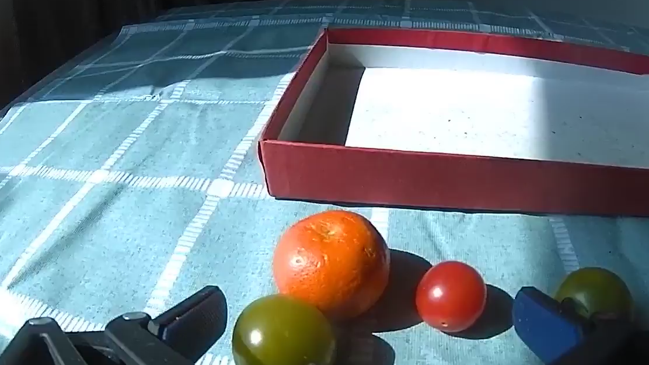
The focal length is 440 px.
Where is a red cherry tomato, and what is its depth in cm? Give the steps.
Location: (452, 289)
Edges: (435, 327), (467, 265)
Apparent span = √((467 − 435)² + (327 − 265)²) = 70 px
Actual span ≈ 2.5 cm
Depth = focal length × actual span ÷ apparent span = 440 × 2.5 ÷ 70 = 15.7 cm
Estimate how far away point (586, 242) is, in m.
0.195
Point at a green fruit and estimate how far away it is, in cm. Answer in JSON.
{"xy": [592, 289], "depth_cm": 13.8}
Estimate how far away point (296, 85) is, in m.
0.261
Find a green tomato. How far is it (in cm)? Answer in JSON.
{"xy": [283, 344], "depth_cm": 12.2}
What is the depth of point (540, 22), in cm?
52.2
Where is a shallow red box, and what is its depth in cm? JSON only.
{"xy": [384, 115], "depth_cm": 29.1}
